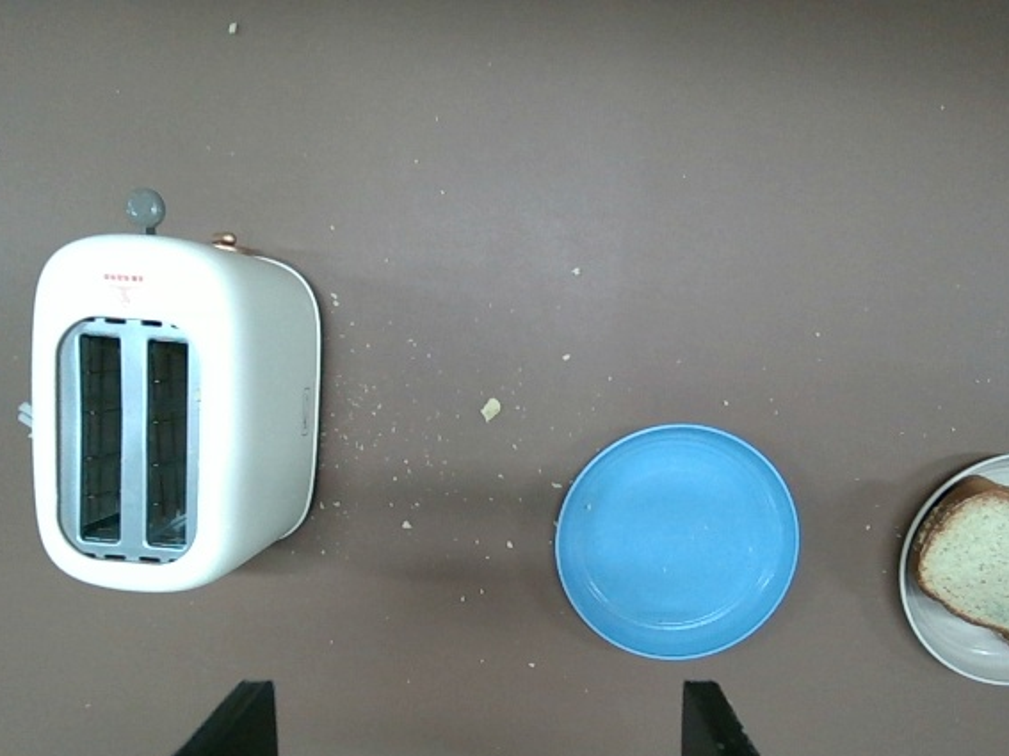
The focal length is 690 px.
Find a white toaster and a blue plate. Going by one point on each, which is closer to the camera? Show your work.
White toaster: at (177, 347), depth ~ 43.0 cm
Blue plate: at (680, 532), depth ~ 57.9 cm
Depths: 43.0 < 57.9
Closer to the camera: white toaster
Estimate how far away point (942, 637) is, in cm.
58.2
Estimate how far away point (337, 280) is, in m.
0.56
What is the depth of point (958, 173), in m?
0.55
